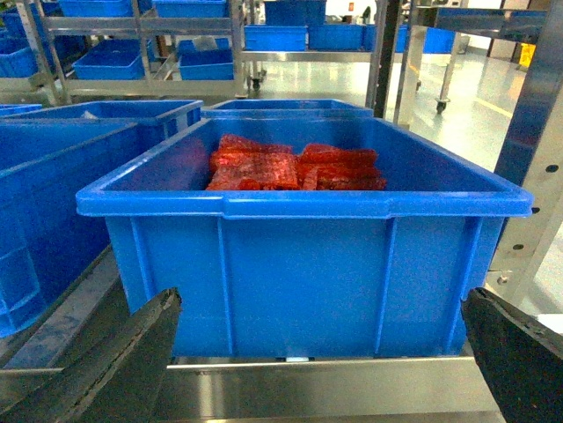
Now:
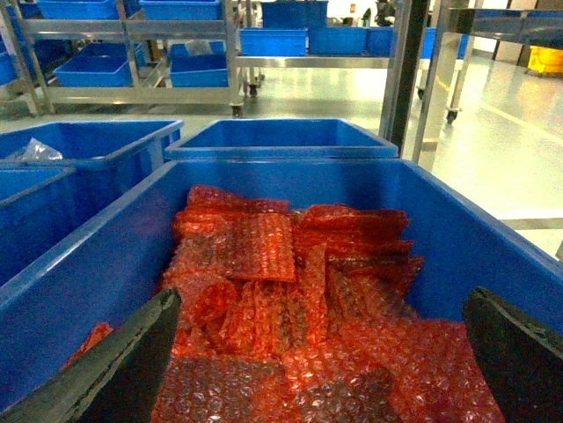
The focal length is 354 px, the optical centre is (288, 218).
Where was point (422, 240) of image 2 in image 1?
[385, 167]
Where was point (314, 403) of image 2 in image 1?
hidden
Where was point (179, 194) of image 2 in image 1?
[212, 141]
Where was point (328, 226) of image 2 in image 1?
[320, 160]
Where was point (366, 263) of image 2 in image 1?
[346, 182]
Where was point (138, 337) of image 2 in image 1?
on the gripper
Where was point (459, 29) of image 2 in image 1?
[425, 24]
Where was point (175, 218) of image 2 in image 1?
[211, 156]
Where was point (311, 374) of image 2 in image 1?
hidden
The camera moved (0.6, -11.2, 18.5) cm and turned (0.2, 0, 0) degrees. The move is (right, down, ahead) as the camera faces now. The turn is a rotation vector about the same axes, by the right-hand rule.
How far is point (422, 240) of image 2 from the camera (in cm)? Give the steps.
Match in image 1: (385, 167)
Lens distortion: small
Corrected for the turn = (385, 167) rotated by (-0.2, 0, 0) degrees = (385, 168)
Disparity in y = 168 − 240 = -72 px
Pixels from centre = 168 − 218 = -50 px
Depth = (focal length × move down − pixels from centre × move ahead) ÷ disparity = (354 × (-11.2) − (-50) × 18.5) ÷ (-72) = (-3964.8 − (-925)) ÷ (-72) = -3039.8 ÷ (-72) = 42.2 cm
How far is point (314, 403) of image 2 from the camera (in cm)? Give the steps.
Match in image 1: hidden, so can't triangulate
Depth ≈ 22.1 cm
